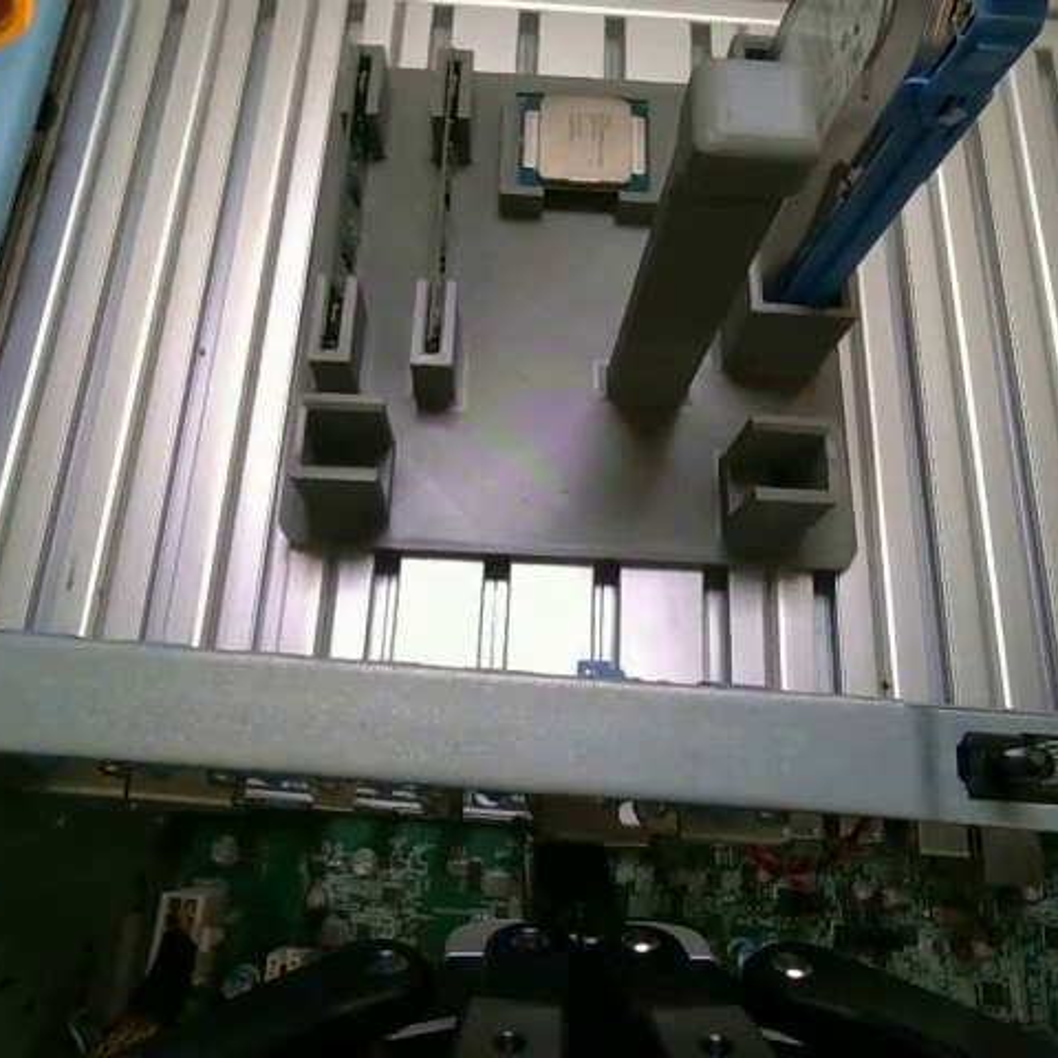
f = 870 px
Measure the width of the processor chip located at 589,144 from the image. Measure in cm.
4 cm.

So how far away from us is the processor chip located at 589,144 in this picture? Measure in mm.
354 mm.

